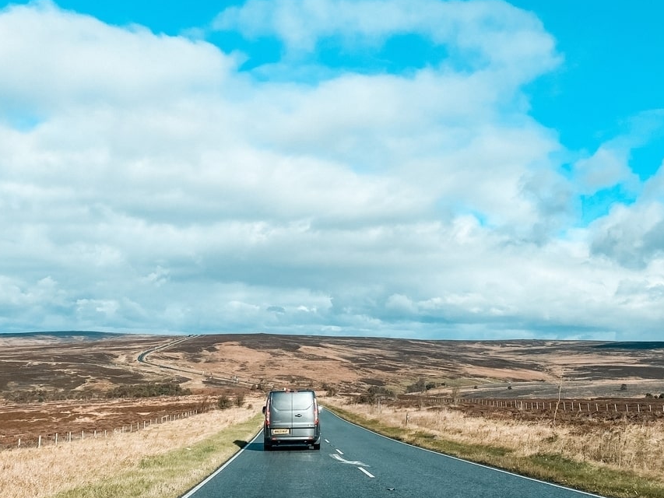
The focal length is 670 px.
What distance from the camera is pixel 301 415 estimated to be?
91.2 ft

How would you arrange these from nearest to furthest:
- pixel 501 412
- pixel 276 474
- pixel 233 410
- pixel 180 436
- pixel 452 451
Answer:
pixel 276 474, pixel 452 451, pixel 180 436, pixel 501 412, pixel 233 410

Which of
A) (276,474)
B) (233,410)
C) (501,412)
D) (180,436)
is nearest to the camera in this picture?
(276,474)

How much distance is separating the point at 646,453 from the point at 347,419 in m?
40.2

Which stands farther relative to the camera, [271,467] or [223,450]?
[223,450]

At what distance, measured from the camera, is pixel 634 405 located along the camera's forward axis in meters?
67.7

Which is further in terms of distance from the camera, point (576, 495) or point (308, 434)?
point (308, 434)

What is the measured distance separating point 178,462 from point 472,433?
16.8 m

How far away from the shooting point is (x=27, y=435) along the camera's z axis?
51405mm

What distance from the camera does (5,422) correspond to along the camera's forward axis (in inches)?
2513

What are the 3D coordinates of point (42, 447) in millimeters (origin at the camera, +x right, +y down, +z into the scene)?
(-15099, 10363, 35538)

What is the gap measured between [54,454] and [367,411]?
4195 cm

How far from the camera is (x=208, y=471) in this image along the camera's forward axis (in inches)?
785

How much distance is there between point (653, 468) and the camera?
18720mm

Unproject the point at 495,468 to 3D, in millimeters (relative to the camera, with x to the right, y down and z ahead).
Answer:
(4979, 6670, 20807)

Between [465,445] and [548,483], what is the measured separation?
1247 cm

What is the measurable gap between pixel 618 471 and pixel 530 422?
25.3 m

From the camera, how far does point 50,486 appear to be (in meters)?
17.0

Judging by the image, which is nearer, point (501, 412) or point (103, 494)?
point (103, 494)

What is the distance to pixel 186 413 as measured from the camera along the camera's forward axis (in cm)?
6929

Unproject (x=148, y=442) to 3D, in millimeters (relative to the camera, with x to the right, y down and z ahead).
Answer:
(-9039, 9511, 33520)

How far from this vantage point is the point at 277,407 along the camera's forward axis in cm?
2801
